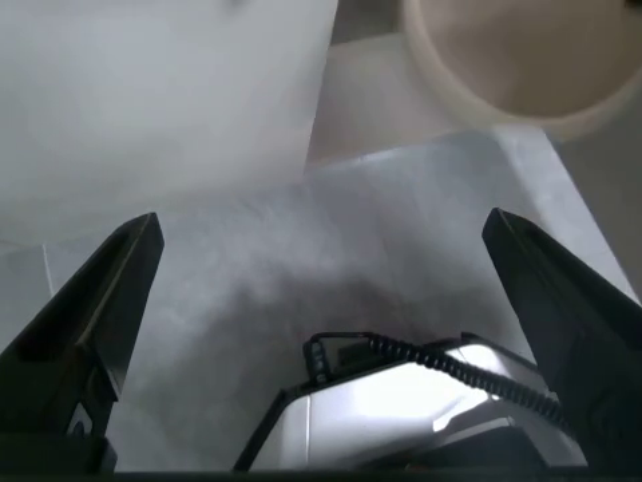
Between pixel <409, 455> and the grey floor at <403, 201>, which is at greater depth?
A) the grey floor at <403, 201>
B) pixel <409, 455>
A)
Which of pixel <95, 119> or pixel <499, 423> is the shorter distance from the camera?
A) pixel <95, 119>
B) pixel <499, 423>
A)
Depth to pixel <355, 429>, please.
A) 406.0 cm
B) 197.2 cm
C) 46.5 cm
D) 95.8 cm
C)
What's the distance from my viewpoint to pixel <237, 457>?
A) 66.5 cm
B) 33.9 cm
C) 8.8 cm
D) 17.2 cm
A)
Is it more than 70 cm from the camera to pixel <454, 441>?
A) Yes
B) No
B)
